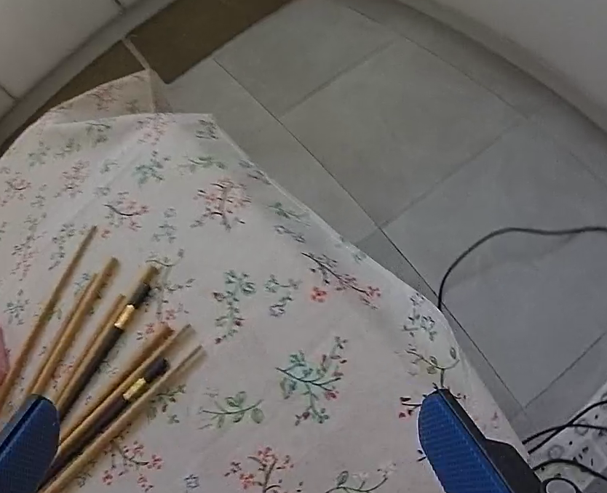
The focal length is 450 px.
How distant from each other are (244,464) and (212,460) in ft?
0.076

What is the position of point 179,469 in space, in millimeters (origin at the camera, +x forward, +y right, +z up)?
(259, -78, -146)

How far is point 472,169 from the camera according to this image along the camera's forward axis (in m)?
0.590

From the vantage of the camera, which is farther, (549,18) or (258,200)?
(549,18)

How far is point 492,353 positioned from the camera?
0.475 m

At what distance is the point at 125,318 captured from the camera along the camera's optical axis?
0.325m

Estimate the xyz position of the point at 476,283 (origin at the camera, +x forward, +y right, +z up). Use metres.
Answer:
(0.519, 0.212, -0.042)

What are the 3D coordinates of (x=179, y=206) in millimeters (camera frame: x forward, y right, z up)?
(366, -103, 35)

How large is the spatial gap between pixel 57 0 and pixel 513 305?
120.7cm

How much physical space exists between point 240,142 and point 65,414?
560mm

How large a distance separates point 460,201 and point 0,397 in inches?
23.05

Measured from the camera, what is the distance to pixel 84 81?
3.542ft

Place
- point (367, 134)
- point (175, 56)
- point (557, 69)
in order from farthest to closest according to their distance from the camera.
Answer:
point (175, 56) → point (367, 134) → point (557, 69)

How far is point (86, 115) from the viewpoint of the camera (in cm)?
54.9

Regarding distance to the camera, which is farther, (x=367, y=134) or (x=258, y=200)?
(x=367, y=134)

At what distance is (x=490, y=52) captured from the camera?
67.7 centimetres

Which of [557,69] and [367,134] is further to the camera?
[367,134]

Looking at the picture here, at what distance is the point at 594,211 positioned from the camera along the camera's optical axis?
19.77 inches

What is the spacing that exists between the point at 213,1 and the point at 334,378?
1107 millimetres

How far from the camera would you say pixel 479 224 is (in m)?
0.551

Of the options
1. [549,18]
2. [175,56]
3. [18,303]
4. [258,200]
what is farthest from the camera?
[175,56]

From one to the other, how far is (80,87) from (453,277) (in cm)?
106.6

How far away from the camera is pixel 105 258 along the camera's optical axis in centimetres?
36.9
